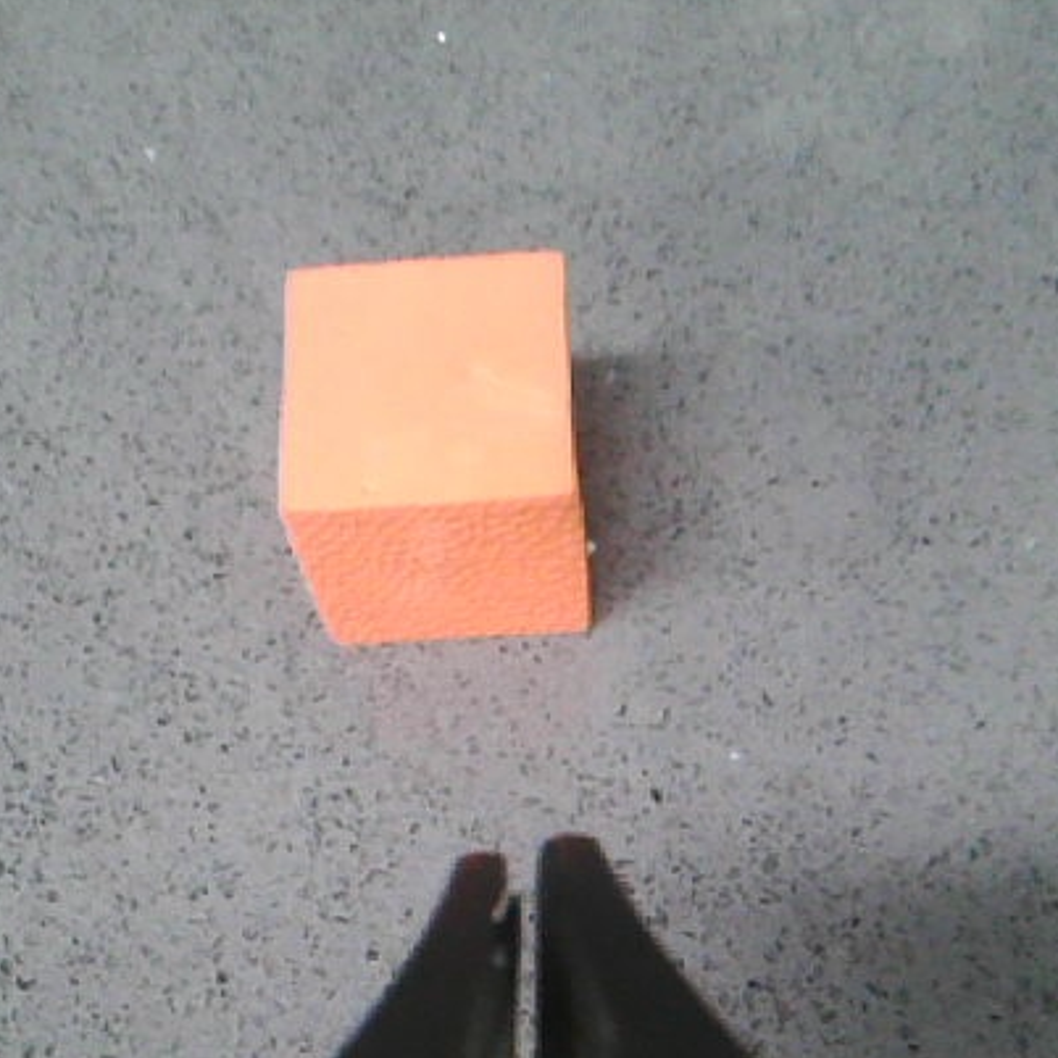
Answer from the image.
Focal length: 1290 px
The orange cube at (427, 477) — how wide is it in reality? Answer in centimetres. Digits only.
5.7

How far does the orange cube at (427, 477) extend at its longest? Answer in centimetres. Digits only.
8.2

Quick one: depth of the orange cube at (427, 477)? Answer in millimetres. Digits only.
248

